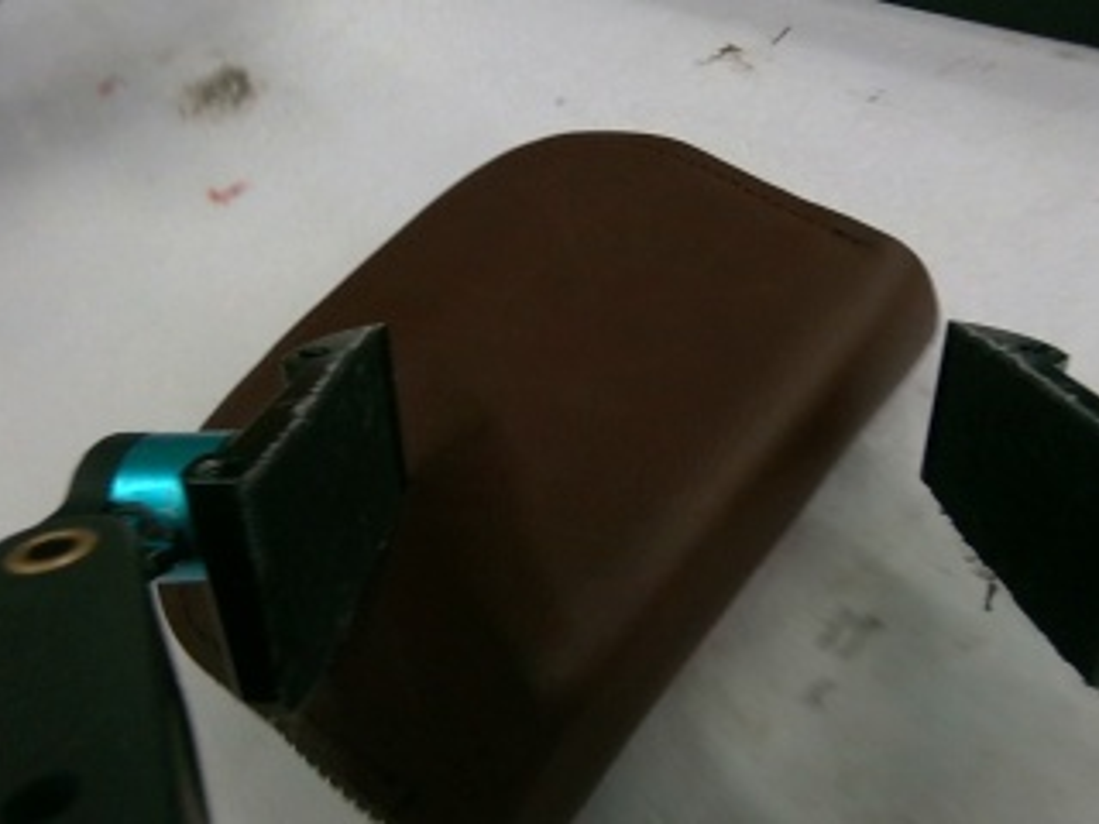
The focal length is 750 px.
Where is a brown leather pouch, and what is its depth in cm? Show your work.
Location: (661, 327)
Opposite edges: (296, 744), (727, 170)
Size in pixels = √((727 − 296)² + (744 − 170)²) = 718 px
Actual size ≈ 10.2 cm
Distance = focal length × actual size ÷ size in pixels = 750 × 10.2 ÷ 718 = 10.7 cm
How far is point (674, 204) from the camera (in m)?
0.119
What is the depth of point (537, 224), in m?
0.126
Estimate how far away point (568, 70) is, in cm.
19.8
